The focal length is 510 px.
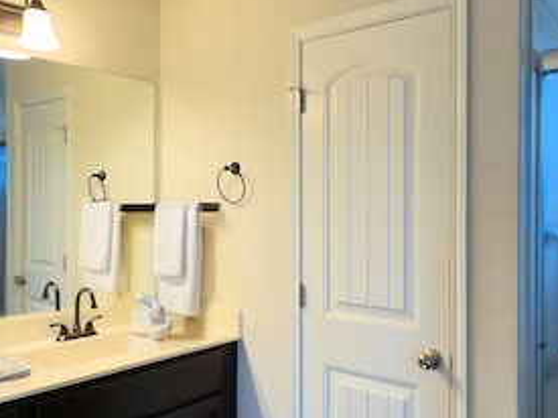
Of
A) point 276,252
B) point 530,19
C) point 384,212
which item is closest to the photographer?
point 530,19

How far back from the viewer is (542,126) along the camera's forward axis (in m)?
1.50

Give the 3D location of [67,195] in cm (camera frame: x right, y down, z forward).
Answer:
(-89, -6, 239)

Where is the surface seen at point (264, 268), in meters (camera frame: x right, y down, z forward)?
(-0.04, 0.25, 2.15)

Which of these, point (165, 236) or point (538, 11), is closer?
point (538, 11)

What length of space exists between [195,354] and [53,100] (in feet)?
4.01

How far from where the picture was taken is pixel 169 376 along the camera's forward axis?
2.03 m

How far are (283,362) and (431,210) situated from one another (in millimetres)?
909

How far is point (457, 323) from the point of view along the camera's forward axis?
1.55 m

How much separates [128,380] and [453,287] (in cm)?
119

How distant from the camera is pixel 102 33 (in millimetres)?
2436

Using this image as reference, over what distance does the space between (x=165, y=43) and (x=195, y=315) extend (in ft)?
4.31

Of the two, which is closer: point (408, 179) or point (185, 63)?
point (408, 179)

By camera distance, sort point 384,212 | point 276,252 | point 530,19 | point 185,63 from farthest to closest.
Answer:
1. point 185,63
2. point 276,252
3. point 384,212
4. point 530,19

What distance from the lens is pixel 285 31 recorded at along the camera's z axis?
207 cm

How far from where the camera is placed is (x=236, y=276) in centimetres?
226

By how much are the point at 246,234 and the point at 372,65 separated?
0.89 meters

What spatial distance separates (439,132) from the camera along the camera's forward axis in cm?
161

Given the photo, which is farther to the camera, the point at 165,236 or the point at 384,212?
the point at 165,236

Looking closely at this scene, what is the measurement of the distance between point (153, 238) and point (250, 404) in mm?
869

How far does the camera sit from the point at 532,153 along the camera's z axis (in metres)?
1.49

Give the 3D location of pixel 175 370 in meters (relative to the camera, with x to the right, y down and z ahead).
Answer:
(-0.38, 0.63, 2.06)

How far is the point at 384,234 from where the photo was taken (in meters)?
1.76
